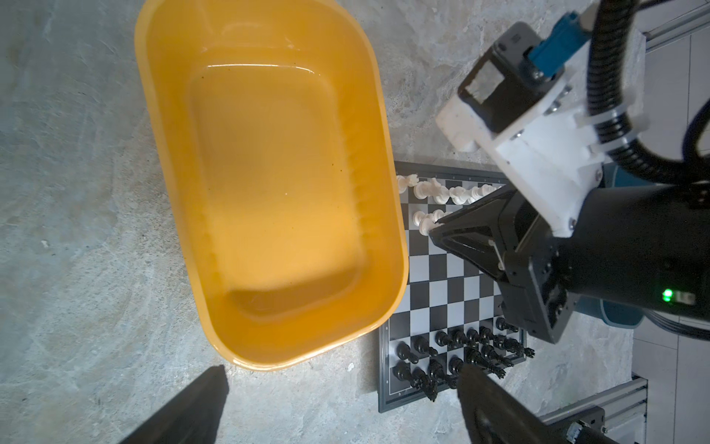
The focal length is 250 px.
> Please say whether the board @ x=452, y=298 lies to the right of the robot's hand. Return a boolean.
true
> Alignment to the yellow tray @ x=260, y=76, two components please: lateral and vertical.
left 7 centimeters; up 11 centimeters
> How much more forward travel do the fingers need to be level with the yellow tray?
21 centimeters
